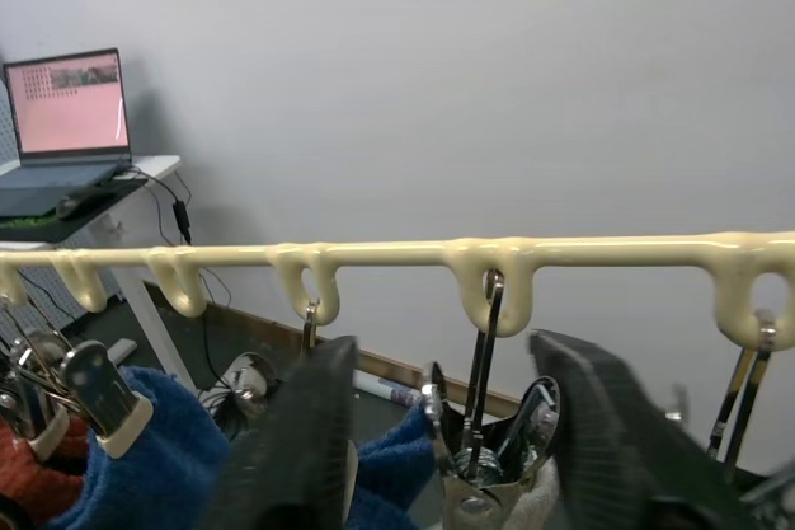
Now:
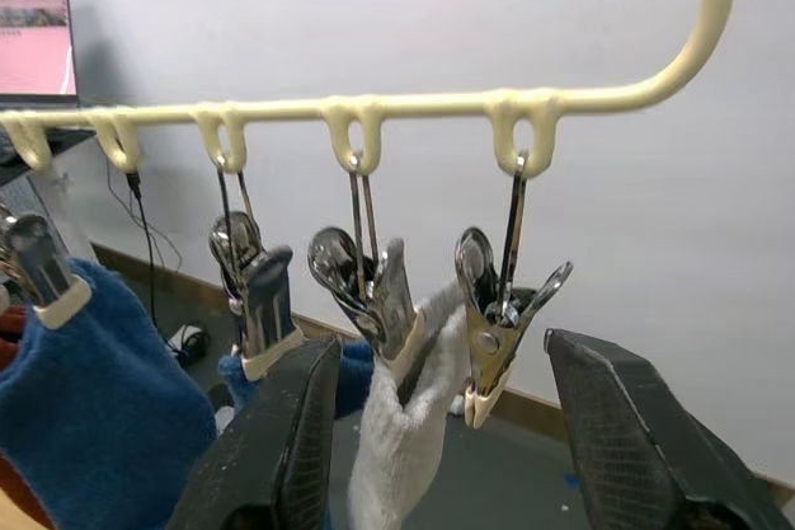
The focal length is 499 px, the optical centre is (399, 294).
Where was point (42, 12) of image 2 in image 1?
[94, 70]
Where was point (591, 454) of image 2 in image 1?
on the gripper
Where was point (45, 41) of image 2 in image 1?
[98, 97]
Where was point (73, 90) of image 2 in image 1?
[125, 141]
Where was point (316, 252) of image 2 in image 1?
moved
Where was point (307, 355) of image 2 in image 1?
on the gripper
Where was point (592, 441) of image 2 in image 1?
on the gripper
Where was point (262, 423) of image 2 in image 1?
on the gripper
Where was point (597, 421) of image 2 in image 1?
on the gripper
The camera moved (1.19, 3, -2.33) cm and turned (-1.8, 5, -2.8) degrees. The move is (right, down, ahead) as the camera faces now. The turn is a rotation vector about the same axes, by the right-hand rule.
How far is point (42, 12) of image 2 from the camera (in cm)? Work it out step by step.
In image 1: (94, 70)
Lens distortion: small
Without the rotation = (94, 70) rotated by (1.8, -5, 2.8) degrees = (38, 20)
Shift in y = 20 − 12 = 8 px, too small to triangulate
Depth ≈ 99.5 cm
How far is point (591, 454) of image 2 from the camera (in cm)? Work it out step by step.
In image 1: it moves with the camera, so can't triangulate
Depth ≈ 8.2 cm
